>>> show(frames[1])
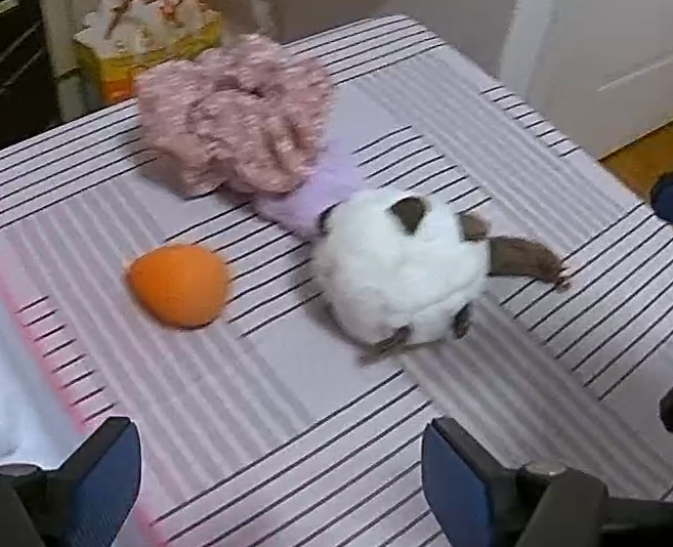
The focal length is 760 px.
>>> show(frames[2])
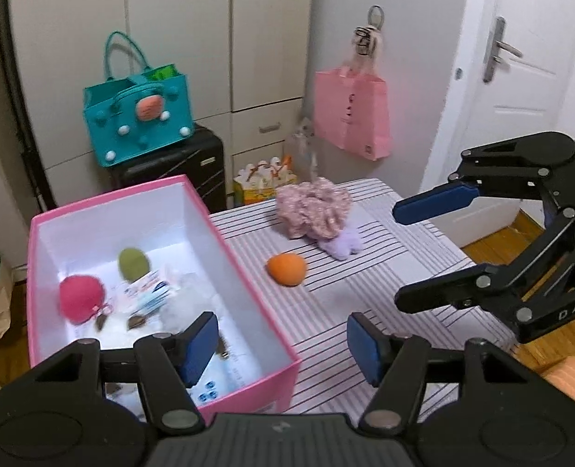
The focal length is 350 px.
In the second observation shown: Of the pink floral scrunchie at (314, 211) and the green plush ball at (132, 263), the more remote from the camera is the pink floral scrunchie.
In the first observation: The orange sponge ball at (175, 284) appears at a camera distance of 14.0 inches.
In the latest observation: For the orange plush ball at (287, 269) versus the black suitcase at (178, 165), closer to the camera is the orange plush ball.
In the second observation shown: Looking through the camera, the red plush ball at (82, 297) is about 13.6 inches away.
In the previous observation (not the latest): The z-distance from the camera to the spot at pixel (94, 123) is 18.3 inches.
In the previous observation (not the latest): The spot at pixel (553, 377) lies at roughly 15.0 inches from the camera.
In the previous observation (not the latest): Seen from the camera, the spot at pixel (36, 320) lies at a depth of 14.4 inches.
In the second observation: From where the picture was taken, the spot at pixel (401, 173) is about 42.9 inches away.
